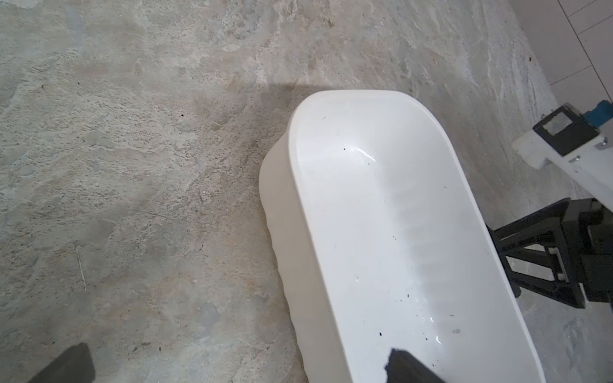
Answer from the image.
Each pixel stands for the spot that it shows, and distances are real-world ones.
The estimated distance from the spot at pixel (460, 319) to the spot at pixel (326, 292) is 166 millimeters.
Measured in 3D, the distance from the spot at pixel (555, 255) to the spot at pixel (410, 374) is 290 millimeters.
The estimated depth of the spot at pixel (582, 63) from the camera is 697 millimeters.
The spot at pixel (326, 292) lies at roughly 170 millimeters from the camera.
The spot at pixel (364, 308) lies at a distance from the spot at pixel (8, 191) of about 246 millimeters.
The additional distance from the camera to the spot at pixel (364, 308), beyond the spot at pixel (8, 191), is 116 millimeters.
